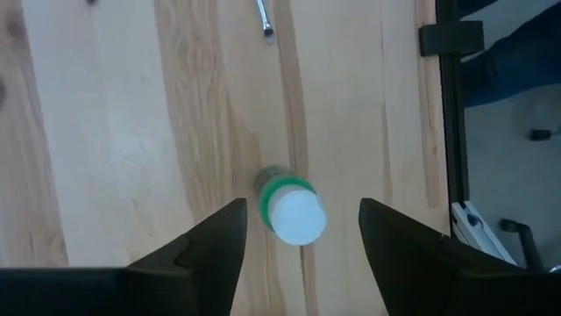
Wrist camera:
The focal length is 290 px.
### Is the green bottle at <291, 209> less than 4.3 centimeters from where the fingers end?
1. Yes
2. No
1.

